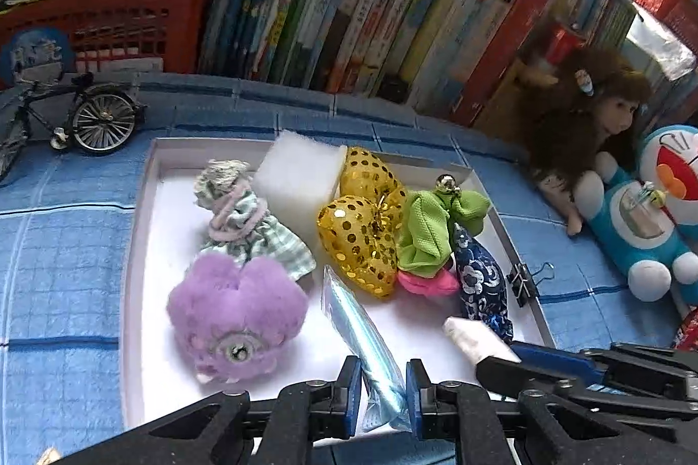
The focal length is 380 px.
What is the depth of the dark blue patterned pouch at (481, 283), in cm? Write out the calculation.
Physical size ~ 3.4 cm
Endpoints: (460, 287), (506, 280)
Size in the image = sqrt((506 - 460)**2 + (287 - 280)**2) = 47 px
Depth = focal length * physical size / size in the image = 380 * 3.4 / 47 = 27.5 cm
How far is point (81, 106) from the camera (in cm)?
23.8
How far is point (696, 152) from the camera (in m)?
0.34
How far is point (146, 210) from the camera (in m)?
0.23
